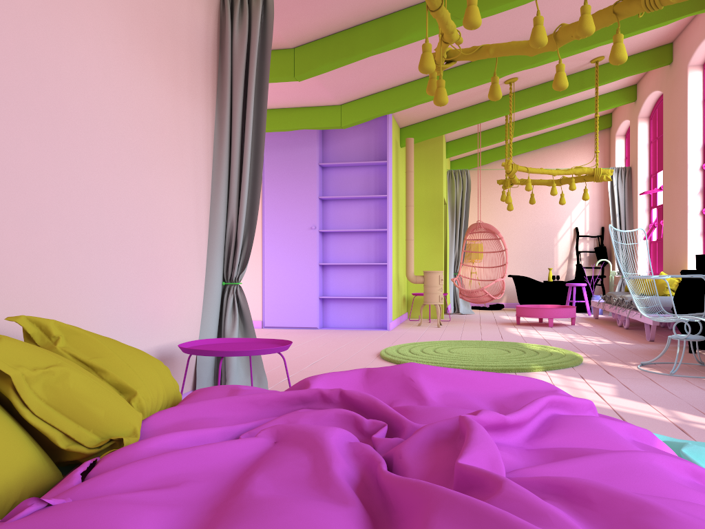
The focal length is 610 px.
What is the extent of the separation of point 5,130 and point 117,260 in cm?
85

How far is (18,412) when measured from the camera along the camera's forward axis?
1558 millimetres

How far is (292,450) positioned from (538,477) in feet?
1.89

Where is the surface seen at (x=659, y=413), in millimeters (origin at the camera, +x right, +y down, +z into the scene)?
(1799, 831, 3573)

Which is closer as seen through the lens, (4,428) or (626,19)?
(4,428)

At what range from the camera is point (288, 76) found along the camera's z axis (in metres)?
5.76

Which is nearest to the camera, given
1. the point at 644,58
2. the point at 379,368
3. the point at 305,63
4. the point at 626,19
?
the point at 379,368

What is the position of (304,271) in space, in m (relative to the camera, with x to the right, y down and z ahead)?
(-0.68, 0.00, 8.65)

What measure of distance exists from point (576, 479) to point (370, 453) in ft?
1.57

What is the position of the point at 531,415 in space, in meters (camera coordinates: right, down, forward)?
(0.50, 0.40, 1.70)

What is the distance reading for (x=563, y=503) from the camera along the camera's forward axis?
47.4 inches

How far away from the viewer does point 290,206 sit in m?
8.68

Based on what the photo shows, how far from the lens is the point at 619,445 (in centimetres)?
169

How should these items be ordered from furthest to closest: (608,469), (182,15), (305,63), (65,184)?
(305,63)
(182,15)
(65,184)
(608,469)

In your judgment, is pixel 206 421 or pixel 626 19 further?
pixel 626 19

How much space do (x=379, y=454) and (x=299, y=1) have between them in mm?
4311

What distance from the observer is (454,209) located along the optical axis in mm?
11724

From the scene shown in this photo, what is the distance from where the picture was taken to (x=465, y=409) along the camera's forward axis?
1.91 m

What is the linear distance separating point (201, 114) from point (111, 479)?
2927mm

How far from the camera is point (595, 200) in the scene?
13034mm

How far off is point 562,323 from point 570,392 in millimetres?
5681

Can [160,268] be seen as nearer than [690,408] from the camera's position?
Yes

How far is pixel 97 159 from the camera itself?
2797mm
